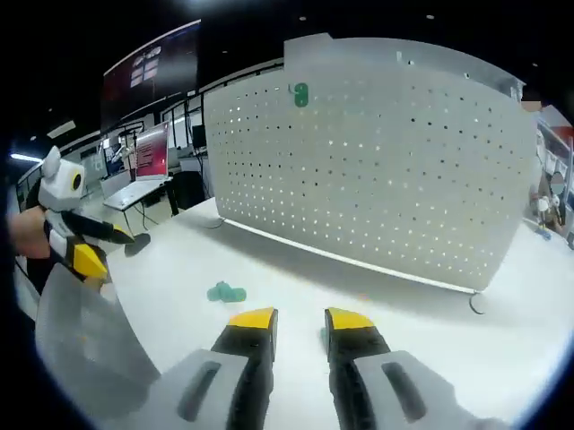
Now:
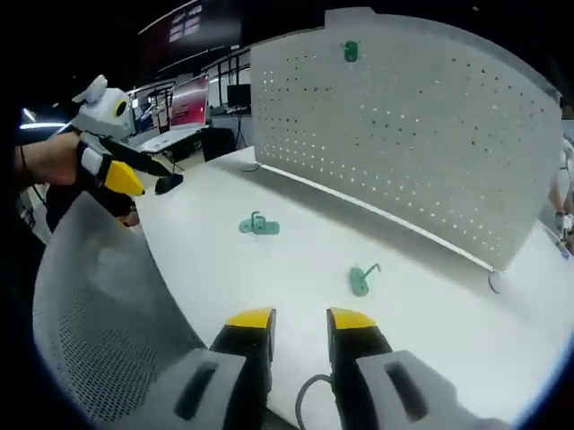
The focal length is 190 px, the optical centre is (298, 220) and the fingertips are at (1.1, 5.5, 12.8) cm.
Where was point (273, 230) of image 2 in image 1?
[241, 297]
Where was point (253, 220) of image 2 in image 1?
[220, 288]
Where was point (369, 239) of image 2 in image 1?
[338, 292]
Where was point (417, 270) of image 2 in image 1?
[392, 318]
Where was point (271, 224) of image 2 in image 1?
[237, 290]
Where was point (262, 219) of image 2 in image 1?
[228, 287]
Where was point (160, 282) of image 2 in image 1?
[138, 347]
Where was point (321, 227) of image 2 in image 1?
[287, 288]
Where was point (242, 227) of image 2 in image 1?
[210, 296]
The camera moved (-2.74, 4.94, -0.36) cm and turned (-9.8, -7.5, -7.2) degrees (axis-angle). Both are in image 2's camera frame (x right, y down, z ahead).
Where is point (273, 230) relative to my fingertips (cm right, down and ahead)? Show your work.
Match in image 1: (241, 297)
Lens distortion: too large to triangulate
Depth by eye ≈ 31.9 cm
Right of the camera ≈ -4.1 cm
Down from the camera ≈ 1.8 cm
From the fingertips = (right, down, depth) - fingertips = (-4.1, 1.8, 31.9) - (1.1, 5.5, 12.8) = (-5.2, -3.7, 19.1) cm
Is that point where the fingertips would close? no
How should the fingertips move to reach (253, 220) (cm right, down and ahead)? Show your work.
Match in image 1: (220, 288)
Lens distortion: too large to triangulate
Depth by eye ≈ 33.4 cm
Right of the camera ≈ -8.1 cm
Down from the camera ≈ 0.1 cm
From the fingertips = (right, down, depth) - fingertips = (-8.1, 0.1, 33.4) - (1.1, 5.5, 12.8) = (-9.2, -5.4, 20.6) cm
Is that point where the fingertips would close? no
